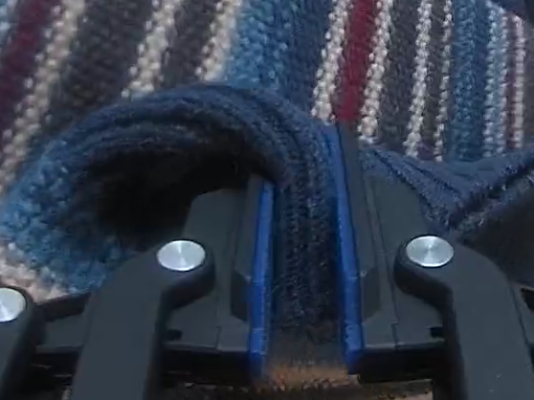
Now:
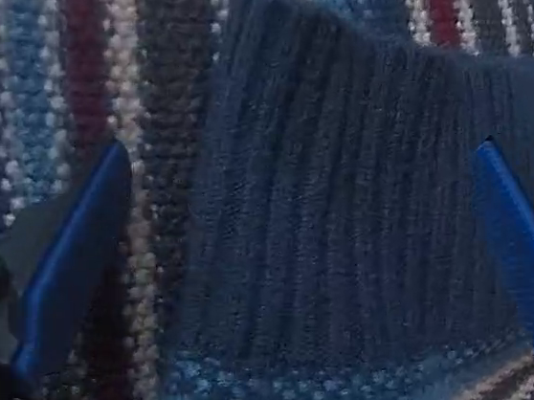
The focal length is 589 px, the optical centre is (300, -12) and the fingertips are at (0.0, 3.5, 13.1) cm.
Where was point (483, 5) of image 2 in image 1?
[400, 52]
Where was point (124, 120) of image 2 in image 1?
out of view
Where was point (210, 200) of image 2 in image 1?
[114, 72]
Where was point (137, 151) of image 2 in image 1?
[75, 18]
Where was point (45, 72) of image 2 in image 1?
out of view
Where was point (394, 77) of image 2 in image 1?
[297, 61]
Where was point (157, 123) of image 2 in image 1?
[97, 6]
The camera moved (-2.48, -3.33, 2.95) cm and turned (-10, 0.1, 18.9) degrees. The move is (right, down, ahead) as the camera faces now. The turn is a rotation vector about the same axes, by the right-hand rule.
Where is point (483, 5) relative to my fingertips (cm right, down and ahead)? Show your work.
In image 1: (400, 52)
Lens distortion: small
With the camera's turn undone = (400, 52) rotated by (10, -0.1, -18.9) degrees = (398, -85)
Shift in y = -85 − 5 = -90 px
Pixels from centre = -85 − (-12) = -73 px
Depth = (focal length × move down − pixels from centre × move ahead) / shift = (589 × (-3.33) − (-73) × 2.95) / (-90) = (-1961.37 − (-215.35)) / (-90) = -1746.02 / (-90) = 19.4 cm
Right of the camera ≈ 6.2 cm
Down from the camera ≈ 0.6 cm
Offset = (right, down, depth) − fingertips = (6.2, 0.6, 19.4) − (0.0, 3.5, 13.1) = (6.2, -2.9, 6.3) cm
Between the fingers? no
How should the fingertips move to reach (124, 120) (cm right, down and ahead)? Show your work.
In image 1: out of view, so can't triangulate
Depth by eye ≈ 12.0 cm
Right of the camera ≈ -3.8 cm
Down from the camera ≈ 2.8 cm
Offset = (right, down, depth) − fingertips = (-3.8, 2.8, 12.0) − (0.0, 3.5, 13.1) = (-3.8, -0.7, -1.1) cm
Between the fingers? maybe
